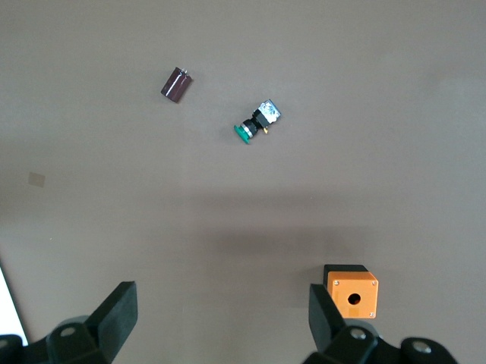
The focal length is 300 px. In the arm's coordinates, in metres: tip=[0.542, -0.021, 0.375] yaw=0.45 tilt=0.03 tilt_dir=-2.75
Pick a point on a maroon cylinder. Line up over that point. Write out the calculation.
Maroon cylinder: at (179, 80)
Going straight down, the gripper lands at: (243, 192)
Offset right in the image ≈ -0.102 m
Offset up in the image ≈ 0.195 m
Image right, in the arm's axes = (cos(yaw), sin(yaw)) = (cos(0.45), sin(0.45)) = (0.900, 0.435)
Image up, in the arm's axes = (-sin(yaw), cos(yaw)) = (-0.435, 0.900)
Move = offset right * image right + offset up * image up = -0.102 * (0.900, 0.435) + 0.195 * (-0.435, 0.900) = (-0.177, 0.131) m
Goal = tip + move = (0.542, -0.021) + (-0.177, 0.131) = (0.365, 0.110) m
Distance to move = sqrt((-0.177)^2 + 0.131^2) = 0.220 m
Already lined up (within 0.02 m)? 0.220 >= 0.02, so no
